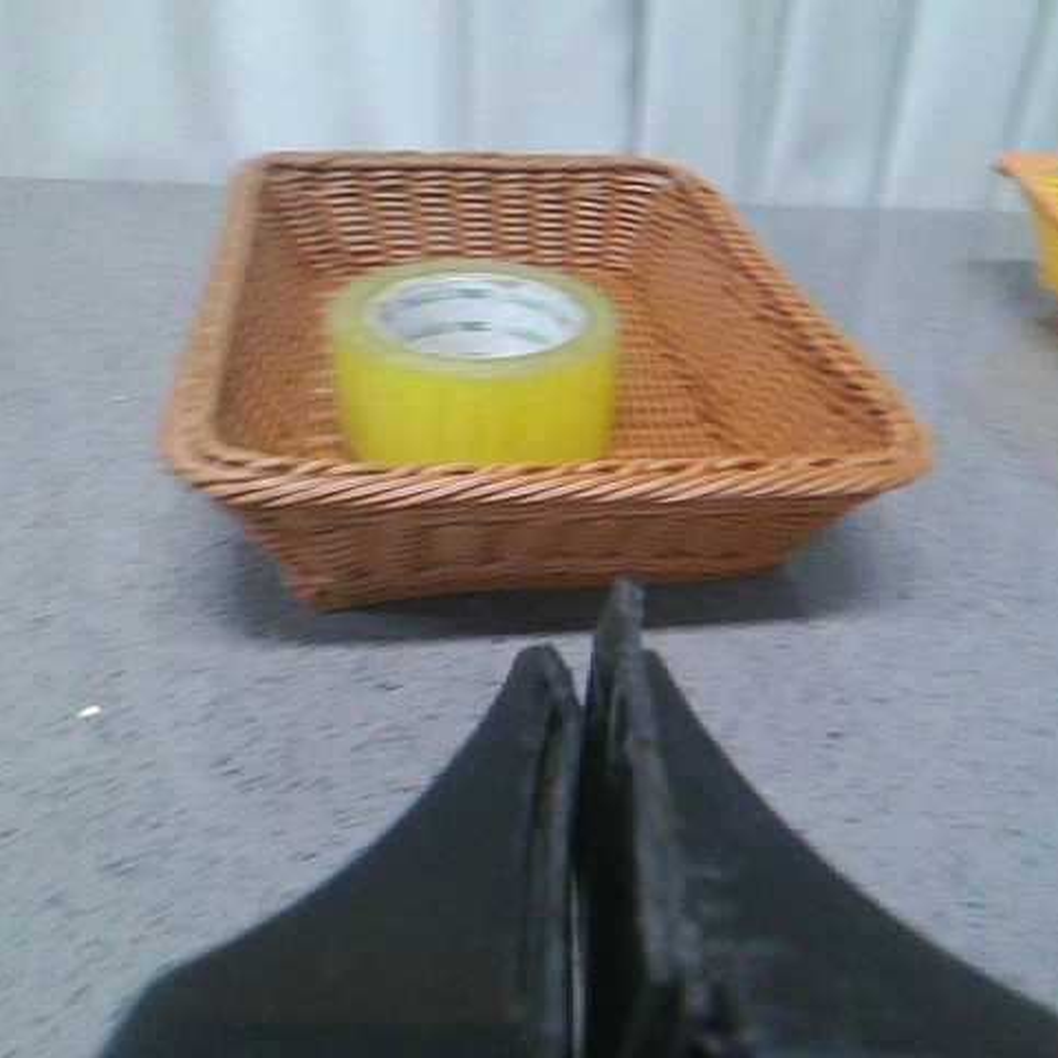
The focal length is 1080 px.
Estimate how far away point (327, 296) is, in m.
0.559
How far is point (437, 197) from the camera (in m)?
0.586
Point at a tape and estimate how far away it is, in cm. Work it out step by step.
Pixel: (481, 329)
Opposite edges: (334, 362), (614, 358)
Size in pixels = √((614 - 334)² + (362 - 358)²) = 280 px
True size ≈ 10.3 cm
Distance = focal length · true size / size in pixels = 1080 · 10.3 / 280 = 39.7 cm
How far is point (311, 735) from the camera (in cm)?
31.1
